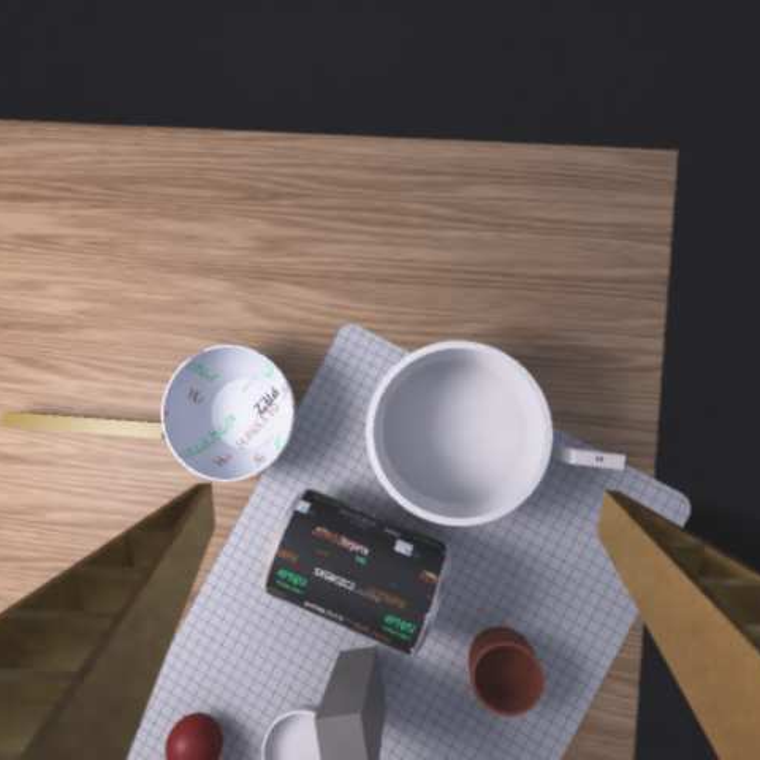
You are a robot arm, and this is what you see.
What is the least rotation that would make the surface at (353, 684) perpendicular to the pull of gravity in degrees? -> 90
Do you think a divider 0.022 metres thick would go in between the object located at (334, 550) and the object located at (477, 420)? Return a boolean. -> False
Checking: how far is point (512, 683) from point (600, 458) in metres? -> 0.176
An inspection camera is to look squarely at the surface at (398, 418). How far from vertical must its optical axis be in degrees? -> 0
